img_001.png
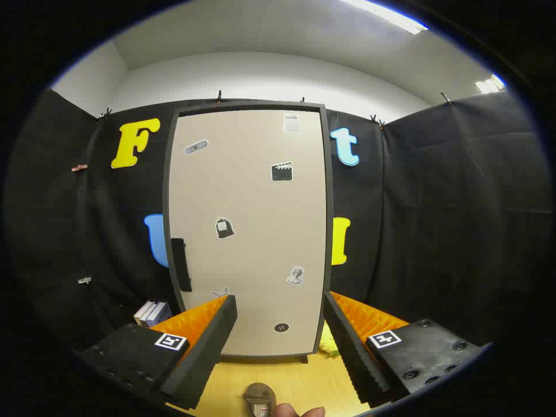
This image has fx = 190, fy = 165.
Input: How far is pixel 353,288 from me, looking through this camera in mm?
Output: 1048 mm
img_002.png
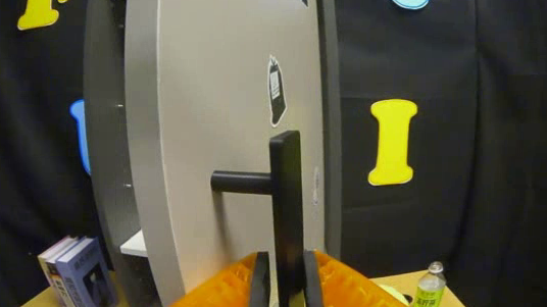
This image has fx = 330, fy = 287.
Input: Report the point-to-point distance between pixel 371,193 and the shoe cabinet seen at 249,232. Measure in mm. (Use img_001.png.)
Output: 939 mm
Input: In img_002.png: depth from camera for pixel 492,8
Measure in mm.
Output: 874 mm
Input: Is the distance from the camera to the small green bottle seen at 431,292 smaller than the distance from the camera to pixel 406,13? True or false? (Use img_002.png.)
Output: true
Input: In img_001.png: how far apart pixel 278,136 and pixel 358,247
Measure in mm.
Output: 923 mm
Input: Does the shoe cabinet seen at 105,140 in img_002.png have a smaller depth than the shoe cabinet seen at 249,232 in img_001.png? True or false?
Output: false
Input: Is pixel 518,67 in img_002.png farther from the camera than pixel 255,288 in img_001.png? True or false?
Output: true
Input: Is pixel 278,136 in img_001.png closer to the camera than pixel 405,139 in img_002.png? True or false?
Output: true
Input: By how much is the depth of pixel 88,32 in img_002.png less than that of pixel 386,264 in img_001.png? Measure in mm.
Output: 526 mm
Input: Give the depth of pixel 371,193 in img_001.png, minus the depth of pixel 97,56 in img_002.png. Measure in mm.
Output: 573 mm
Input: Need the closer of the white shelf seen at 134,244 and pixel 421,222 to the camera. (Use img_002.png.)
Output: the white shelf seen at 134,244
